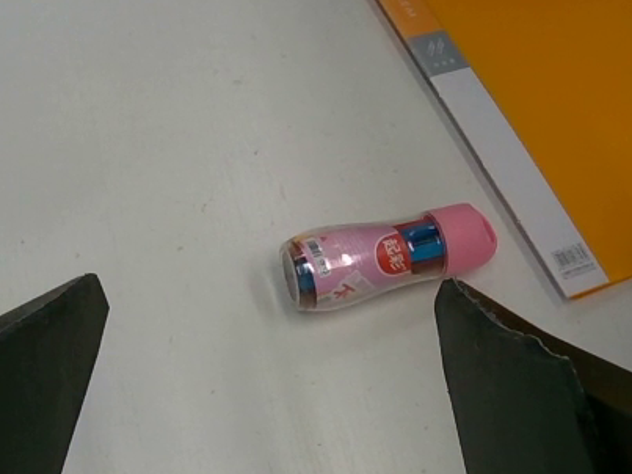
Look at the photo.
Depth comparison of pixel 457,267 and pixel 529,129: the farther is pixel 529,129.
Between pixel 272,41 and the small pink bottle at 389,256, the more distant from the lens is pixel 272,41.
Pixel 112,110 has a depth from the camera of 17.4 inches.
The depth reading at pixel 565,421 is 3.2 inches.
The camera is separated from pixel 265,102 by 17.9 inches.
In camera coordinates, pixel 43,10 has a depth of 19.0 inches.
